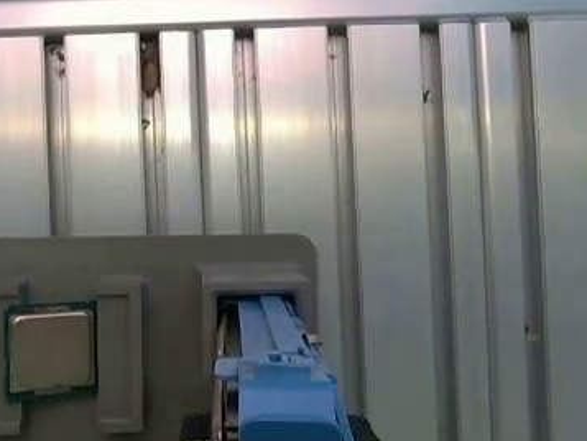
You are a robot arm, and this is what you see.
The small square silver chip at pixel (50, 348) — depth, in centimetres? Approximately 24.6 centimetres.
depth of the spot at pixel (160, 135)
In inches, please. About 10.7 inches from the camera.
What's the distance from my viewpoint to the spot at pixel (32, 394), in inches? Somewhere near 9.7 inches.
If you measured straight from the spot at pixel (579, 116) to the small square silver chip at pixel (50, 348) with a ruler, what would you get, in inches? I get 9.6 inches.
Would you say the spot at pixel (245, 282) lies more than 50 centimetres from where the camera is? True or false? false
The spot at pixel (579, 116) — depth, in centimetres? Looks like 29.4 centimetres.
